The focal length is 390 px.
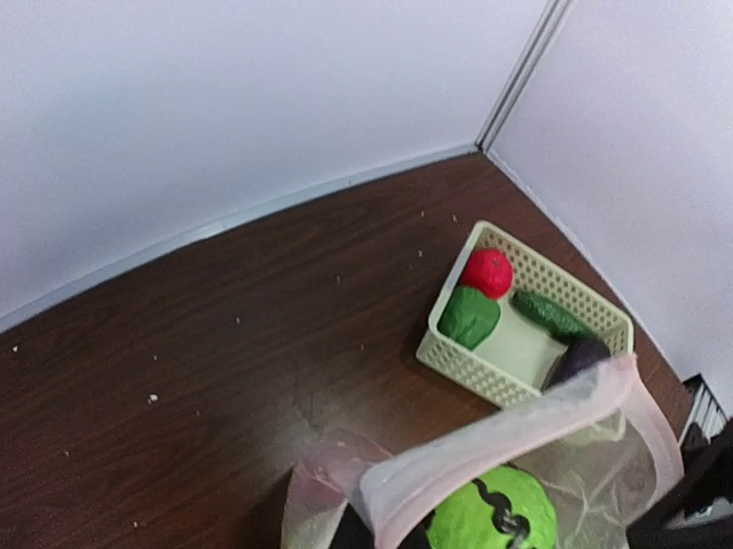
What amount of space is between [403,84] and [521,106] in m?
0.319

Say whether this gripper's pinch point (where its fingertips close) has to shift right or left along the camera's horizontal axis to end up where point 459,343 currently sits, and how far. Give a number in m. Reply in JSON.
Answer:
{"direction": "right", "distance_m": 0.098}

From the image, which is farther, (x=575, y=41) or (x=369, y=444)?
(x=575, y=41)

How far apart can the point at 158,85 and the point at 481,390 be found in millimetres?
505

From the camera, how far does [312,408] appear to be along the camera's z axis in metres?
0.411

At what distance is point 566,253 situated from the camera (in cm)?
67.4

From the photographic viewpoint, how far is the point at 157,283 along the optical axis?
1.449 ft

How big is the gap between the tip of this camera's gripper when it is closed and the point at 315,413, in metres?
0.335

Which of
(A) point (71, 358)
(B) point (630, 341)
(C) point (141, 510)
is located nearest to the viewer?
(C) point (141, 510)

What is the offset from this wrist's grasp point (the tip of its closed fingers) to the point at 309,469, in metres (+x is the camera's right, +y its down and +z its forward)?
(-0.070, 0.137, 0.272)

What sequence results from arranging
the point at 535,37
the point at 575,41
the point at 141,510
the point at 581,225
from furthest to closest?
the point at 581,225, the point at 535,37, the point at 575,41, the point at 141,510

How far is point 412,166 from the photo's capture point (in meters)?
0.691

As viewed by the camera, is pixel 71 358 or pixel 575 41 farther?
pixel 575 41

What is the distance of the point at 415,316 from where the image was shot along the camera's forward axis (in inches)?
20.13

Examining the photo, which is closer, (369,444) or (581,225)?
(369,444)

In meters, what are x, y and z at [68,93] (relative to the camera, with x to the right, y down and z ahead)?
(-0.291, -0.183, 0.252)

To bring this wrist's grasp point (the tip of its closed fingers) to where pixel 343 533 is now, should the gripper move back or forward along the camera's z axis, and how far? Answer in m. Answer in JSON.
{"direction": "back", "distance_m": 0.029}

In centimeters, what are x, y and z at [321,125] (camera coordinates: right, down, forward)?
(-7.8, -23.0, 51.3)

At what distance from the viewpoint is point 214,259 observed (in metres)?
0.482

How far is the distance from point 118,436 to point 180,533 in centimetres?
12.3

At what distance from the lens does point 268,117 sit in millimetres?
446

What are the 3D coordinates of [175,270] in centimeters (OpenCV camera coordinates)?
(-26.1, -2.1, 45.8)

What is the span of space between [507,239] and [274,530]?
469 millimetres

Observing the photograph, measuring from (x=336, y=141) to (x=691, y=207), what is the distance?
2.031 feet

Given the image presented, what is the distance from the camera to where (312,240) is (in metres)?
0.539

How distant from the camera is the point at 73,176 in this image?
32.0cm

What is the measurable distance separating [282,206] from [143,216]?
0.208 m
